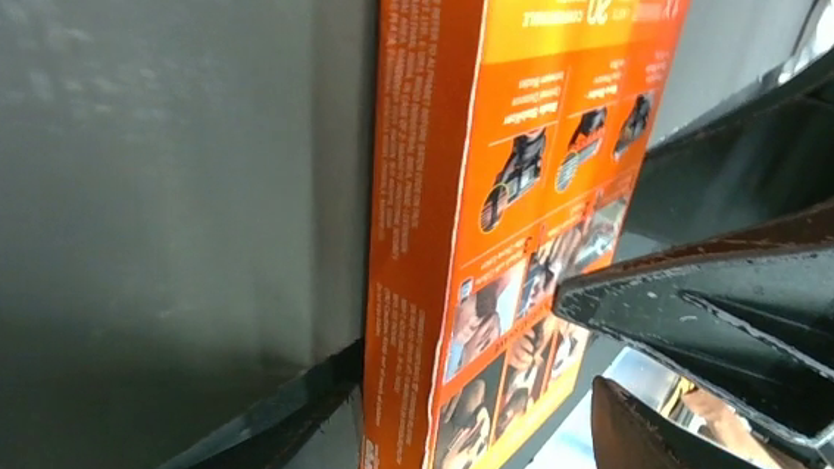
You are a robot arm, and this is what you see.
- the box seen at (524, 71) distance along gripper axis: 1.6 cm
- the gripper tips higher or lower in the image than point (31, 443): higher
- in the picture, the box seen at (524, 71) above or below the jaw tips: above
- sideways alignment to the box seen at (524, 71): right: 0.8 cm
